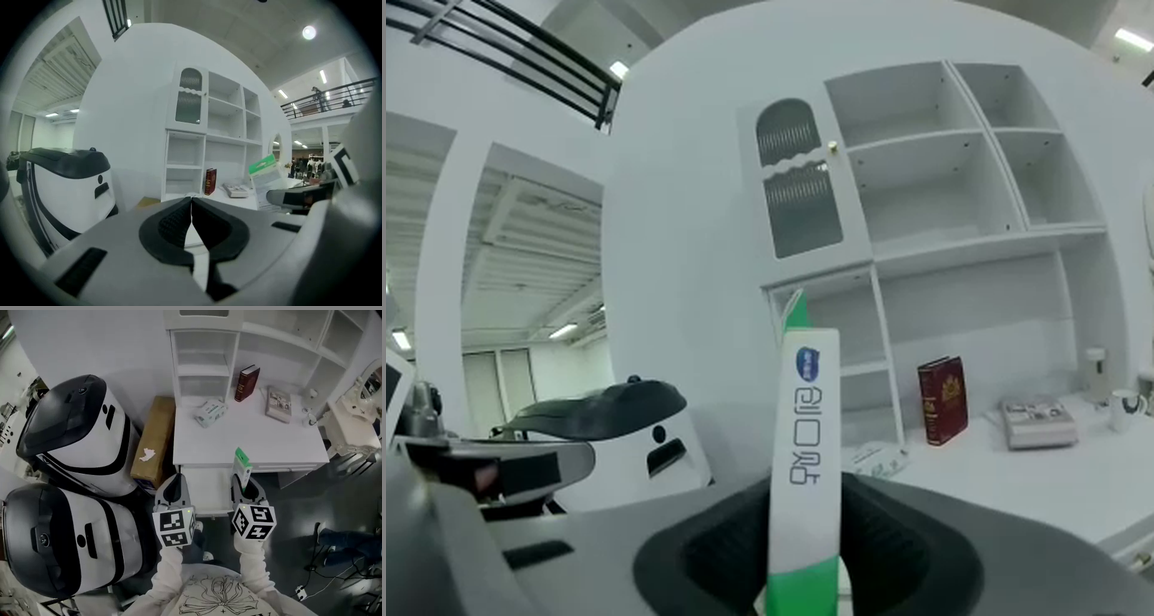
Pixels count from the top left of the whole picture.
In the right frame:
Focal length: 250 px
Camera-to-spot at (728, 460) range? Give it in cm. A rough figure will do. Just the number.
102
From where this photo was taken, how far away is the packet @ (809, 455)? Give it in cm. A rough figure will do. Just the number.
8
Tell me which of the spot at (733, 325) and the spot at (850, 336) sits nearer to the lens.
spot at (850, 336)
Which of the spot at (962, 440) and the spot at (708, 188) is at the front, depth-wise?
spot at (962, 440)
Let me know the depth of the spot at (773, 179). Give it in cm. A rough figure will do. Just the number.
70
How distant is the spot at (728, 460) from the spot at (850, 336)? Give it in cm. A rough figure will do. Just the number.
79
